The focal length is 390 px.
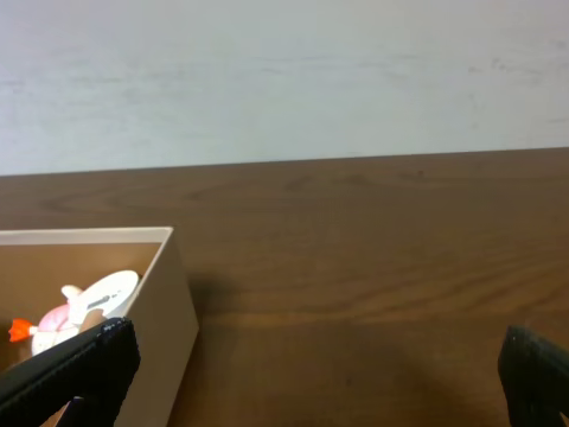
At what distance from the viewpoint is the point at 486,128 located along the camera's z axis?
1.941 ft

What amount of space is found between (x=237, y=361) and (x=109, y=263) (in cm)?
12.1

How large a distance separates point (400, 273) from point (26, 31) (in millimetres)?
566

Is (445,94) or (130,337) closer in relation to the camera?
(130,337)

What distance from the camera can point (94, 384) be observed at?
0.273ft

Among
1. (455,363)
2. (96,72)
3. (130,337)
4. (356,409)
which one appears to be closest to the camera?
(130,337)

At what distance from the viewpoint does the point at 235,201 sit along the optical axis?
526 mm

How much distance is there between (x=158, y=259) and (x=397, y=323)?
200 millimetres

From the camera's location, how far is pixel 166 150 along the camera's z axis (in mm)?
616

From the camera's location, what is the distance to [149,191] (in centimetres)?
56.9

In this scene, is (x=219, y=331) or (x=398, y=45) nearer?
(x=219, y=331)

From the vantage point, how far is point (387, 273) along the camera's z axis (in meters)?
0.38

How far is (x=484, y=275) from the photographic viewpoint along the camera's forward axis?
36.0 centimetres

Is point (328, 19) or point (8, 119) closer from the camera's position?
point (328, 19)

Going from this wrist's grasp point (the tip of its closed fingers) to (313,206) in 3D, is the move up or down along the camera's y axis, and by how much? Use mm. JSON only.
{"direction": "up", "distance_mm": 43}

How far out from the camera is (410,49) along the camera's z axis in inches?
21.03

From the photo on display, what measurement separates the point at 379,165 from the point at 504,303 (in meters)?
0.31

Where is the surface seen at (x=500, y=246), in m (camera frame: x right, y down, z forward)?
(0.234, 0.035, 0.397)

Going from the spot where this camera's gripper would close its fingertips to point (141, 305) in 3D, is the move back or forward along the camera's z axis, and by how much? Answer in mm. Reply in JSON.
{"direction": "forward", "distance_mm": 130}

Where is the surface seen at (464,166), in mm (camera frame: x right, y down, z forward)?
(276, -72, 570)

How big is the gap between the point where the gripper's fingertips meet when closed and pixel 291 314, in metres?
0.25

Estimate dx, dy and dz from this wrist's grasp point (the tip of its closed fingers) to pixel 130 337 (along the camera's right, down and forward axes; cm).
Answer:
(-4.6, -0.3, 0.6)

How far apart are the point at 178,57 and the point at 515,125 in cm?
52.4

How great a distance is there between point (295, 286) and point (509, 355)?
0.29 metres

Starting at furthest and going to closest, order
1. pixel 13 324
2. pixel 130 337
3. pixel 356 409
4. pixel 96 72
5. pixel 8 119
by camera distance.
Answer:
pixel 8 119
pixel 96 72
pixel 13 324
pixel 356 409
pixel 130 337

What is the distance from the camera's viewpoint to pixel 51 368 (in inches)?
2.92

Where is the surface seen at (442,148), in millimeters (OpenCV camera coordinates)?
(260, -106, 611)
